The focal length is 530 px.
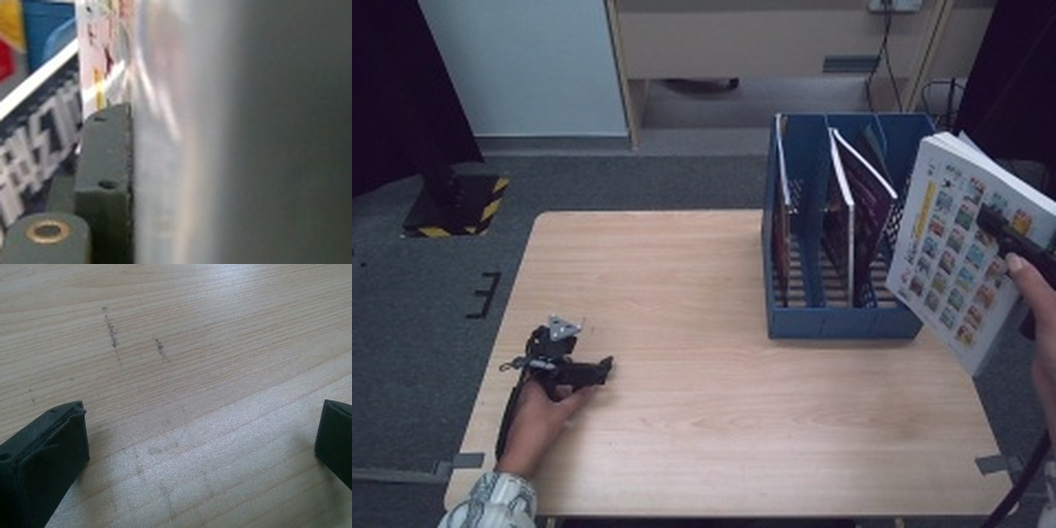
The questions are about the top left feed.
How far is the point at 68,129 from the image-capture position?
338 mm

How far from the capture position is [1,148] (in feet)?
0.877

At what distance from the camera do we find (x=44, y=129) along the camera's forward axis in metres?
0.310

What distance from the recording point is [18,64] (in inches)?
17.13
